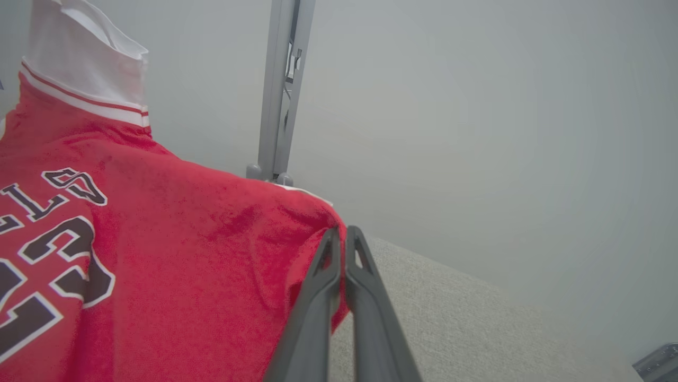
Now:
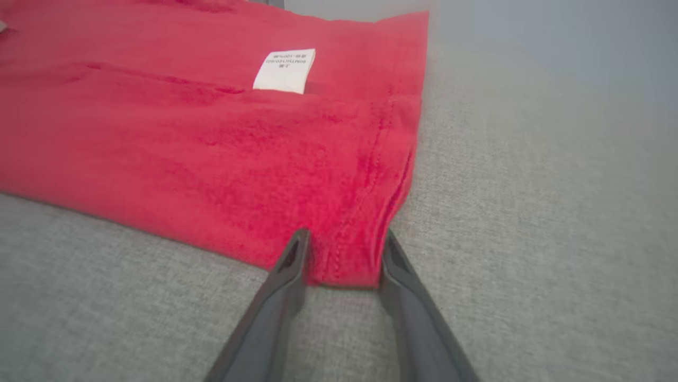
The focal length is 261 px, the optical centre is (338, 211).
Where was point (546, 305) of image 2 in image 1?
out of view
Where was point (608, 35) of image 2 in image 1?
[548, 242]
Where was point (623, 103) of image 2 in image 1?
[564, 354]
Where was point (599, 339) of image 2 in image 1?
out of view
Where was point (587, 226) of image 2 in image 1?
out of view
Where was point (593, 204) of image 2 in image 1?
out of view
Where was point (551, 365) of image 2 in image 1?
out of view
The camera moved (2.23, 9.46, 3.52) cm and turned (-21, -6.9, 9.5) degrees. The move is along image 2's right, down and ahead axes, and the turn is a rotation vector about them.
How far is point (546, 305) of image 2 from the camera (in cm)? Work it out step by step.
Same point in image 1: out of view, so can't triangulate
Depth by eye ≈ 8.9 cm
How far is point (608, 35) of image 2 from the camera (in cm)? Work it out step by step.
Same point in image 1: (548, 242)
Lens distortion: too large to triangulate
Depth by eye ≈ 37.7 cm
